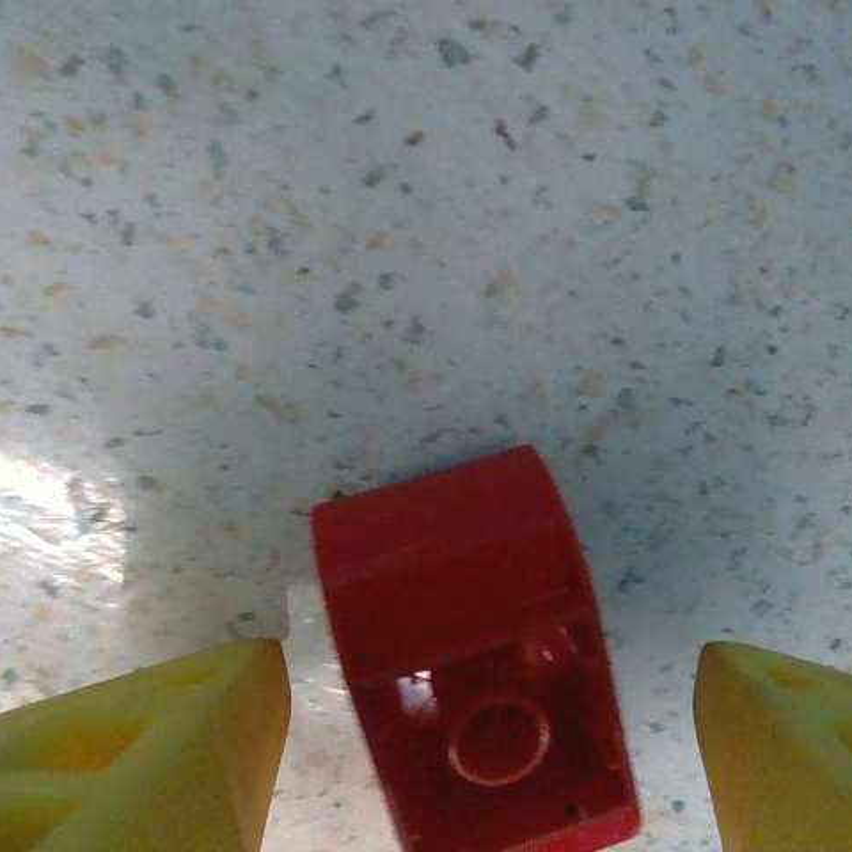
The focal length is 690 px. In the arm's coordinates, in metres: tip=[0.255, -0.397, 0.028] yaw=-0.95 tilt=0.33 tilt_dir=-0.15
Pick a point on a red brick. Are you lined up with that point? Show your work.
Red brick: pixel (471, 639)
Spot straight below the gripper: (488, 678)
Error right in the image ≈ -0.003 m
Error up in the image ≈ 0.010 m
Image right, in the arm's axes = (cos(yaw), sin(yaw)) = (cos(-0.95), sin(-0.95)) = (0.582, -0.813)
Image up, in the arm's axes = (-sin(yaw), cos(yaw)) = (0.813, 0.582)
Move = error right × image right + error up × image up = -0.003 × (0.582, -0.813) + 0.010 × (0.813, 0.582) = (0.006, 0.008) m
New position = tip + move = (0.255, -0.397) + (0.006, 0.008) = (0.261, -0.389) m
Distance to move = √(0.006² + 0.008²) = 0.010 m
Lined up (within 0.02 m)? 0.010 < 0.02, so yes
